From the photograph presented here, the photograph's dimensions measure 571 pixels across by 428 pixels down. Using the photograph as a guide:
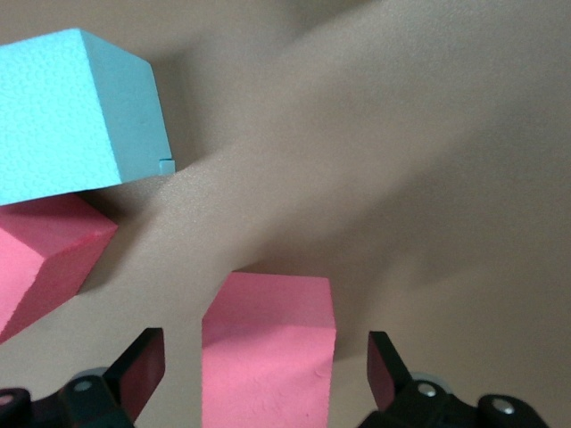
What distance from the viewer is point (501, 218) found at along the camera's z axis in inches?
7.64

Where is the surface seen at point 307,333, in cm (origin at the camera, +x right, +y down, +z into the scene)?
(0.8, 5.1, 15.0)

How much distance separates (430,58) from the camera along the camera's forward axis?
7.01 inches

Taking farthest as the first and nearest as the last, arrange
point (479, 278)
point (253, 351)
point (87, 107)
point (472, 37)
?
point (479, 278)
point (472, 37)
point (253, 351)
point (87, 107)

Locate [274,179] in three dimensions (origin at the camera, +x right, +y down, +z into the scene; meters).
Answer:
(-0.008, -0.022, 0.196)

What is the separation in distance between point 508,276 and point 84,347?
271mm

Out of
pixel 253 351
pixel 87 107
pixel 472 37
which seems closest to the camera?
pixel 87 107

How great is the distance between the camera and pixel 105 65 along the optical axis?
0.140 metres

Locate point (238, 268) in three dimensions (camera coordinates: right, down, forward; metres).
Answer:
(-0.030, 0.031, 0.209)

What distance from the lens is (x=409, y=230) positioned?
198 millimetres

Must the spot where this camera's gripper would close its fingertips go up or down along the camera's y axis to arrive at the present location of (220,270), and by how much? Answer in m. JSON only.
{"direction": "up", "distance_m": 0.030}

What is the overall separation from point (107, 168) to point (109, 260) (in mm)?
96

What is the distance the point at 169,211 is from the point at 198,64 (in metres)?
0.084

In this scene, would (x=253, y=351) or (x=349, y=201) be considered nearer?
(x=253, y=351)

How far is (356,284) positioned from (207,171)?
4.33 inches

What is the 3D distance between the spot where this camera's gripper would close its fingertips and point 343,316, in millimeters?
65

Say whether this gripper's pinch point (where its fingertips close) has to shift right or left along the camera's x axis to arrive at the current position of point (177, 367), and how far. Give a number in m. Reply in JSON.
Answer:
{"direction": "left", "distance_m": 0.063}

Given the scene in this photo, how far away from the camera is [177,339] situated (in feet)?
0.729

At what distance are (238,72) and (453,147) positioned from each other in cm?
12.3

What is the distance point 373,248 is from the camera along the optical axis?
0.202 m

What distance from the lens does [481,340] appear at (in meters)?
0.211

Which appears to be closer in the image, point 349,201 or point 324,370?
point 324,370

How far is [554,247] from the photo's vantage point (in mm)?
196

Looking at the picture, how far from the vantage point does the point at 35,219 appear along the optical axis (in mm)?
164

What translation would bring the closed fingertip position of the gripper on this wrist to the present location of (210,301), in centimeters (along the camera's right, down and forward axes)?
(-3.8, -1.0, 5.1)

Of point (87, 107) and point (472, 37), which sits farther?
point (472, 37)

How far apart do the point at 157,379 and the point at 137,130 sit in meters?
0.110
